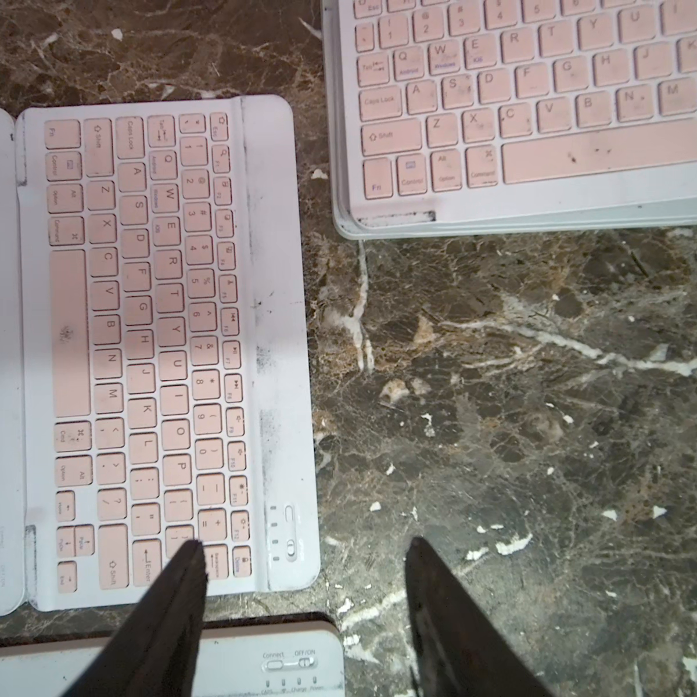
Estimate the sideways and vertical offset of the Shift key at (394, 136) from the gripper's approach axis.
4.9 centimetres to the right, 8.4 centimetres up
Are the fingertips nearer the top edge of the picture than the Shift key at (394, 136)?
no
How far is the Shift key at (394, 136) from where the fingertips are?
19.7 centimetres
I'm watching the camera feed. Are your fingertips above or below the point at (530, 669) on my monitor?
above
